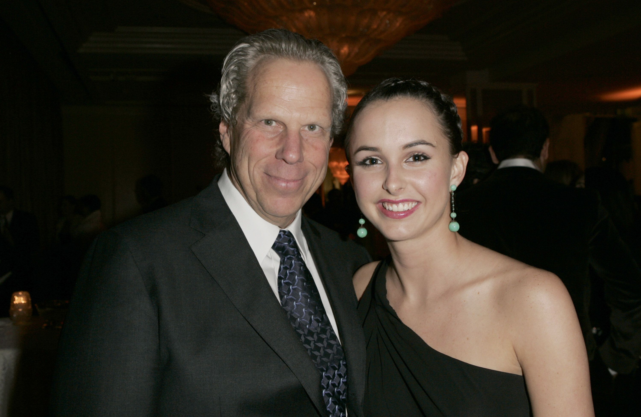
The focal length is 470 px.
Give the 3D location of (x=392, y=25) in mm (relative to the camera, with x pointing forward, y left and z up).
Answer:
(2691, -409, 1042)

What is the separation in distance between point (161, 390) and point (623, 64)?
789cm

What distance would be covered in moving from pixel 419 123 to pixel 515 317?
639mm

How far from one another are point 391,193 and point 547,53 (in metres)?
6.17

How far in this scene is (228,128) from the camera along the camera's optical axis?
154 cm

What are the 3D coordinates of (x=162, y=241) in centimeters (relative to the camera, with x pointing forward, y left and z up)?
(124, 42, -9)

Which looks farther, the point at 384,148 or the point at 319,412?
the point at 384,148

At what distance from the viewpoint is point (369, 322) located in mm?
1684

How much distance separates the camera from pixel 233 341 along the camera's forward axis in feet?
3.90

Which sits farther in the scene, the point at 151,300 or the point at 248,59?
the point at 248,59

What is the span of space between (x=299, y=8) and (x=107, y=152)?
8149 millimetres

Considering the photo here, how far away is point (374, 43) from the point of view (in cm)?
287

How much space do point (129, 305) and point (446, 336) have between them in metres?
0.94

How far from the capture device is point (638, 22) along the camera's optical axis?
5.15 metres

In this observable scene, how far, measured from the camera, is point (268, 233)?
1428mm

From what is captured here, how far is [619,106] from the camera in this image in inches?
400

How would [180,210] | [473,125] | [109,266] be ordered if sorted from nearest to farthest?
[109,266] → [180,210] → [473,125]

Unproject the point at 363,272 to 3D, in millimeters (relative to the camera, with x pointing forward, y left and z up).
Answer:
(1905, -175, -258)

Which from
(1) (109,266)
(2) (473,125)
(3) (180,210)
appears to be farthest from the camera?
(2) (473,125)

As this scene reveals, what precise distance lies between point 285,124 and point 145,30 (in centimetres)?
533

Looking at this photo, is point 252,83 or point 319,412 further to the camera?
point 252,83

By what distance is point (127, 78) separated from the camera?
283 inches

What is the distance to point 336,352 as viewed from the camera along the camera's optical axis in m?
1.36
